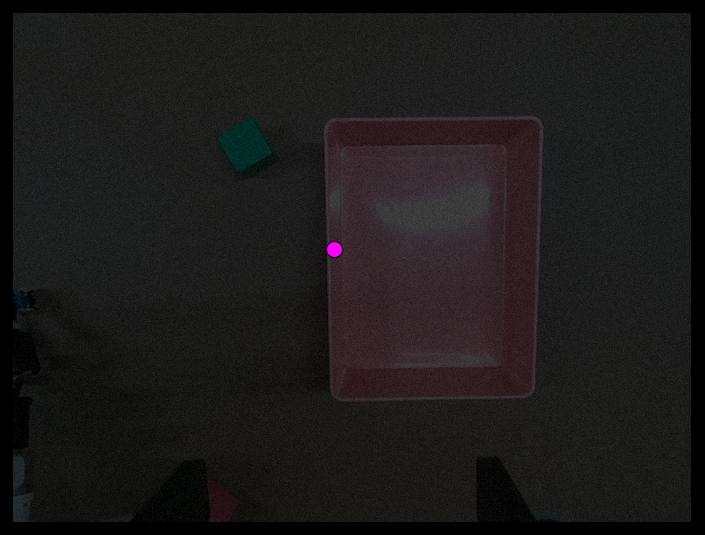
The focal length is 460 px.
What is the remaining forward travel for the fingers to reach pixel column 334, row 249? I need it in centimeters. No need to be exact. 40 centimeters
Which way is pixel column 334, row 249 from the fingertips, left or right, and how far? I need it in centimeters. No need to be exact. Left: 3 centimeters
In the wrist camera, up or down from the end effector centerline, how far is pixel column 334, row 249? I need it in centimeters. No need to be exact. Up: 7 centimeters
